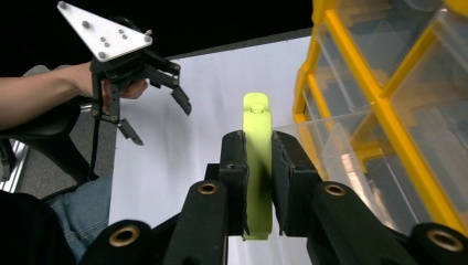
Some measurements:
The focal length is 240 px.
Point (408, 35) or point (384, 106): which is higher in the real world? It's point (408, 35).
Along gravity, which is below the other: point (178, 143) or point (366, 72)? Point (178, 143) is lower.
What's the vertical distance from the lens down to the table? The camera is at 37.7 centimeters.
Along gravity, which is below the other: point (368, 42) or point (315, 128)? It's point (315, 128).
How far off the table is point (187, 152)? It's 0.0 centimeters up.
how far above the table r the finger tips I'd estimate 27.6 centimeters.
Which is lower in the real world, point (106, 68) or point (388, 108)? It's point (106, 68).
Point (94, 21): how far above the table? Its height is 22.0 centimeters.
